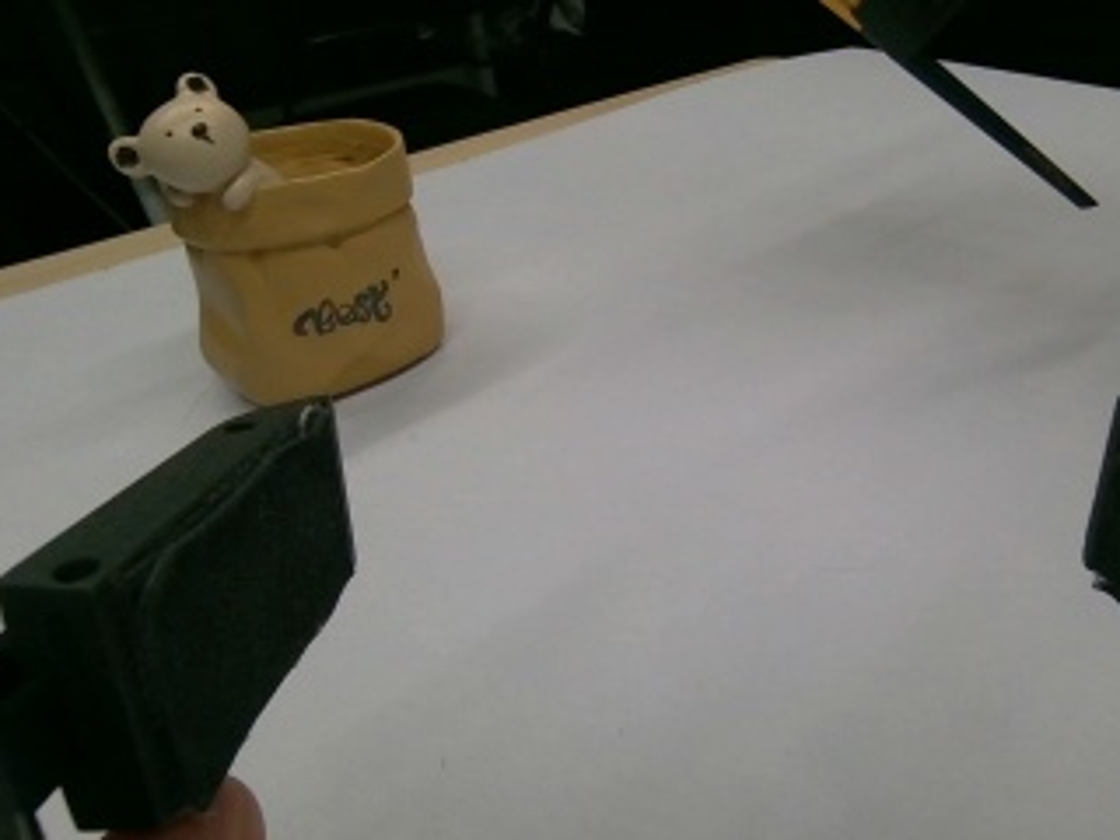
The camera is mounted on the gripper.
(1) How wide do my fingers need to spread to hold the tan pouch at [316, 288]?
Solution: The tan pouch at [316, 288] is roughly 7.0 cm across.
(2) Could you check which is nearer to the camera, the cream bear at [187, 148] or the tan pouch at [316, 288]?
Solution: Between the cream bear at [187, 148] and the tan pouch at [316, 288], the one closer to the camera is the cream bear.
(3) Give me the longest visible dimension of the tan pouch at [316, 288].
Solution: The true length of the tan pouch at [316, 288], not its pixel size, is 10.0 cm.
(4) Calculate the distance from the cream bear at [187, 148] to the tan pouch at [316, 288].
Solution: Going straight from the cream bear at [187, 148] to the tan pouch at [316, 288] covers 5.3 cm.
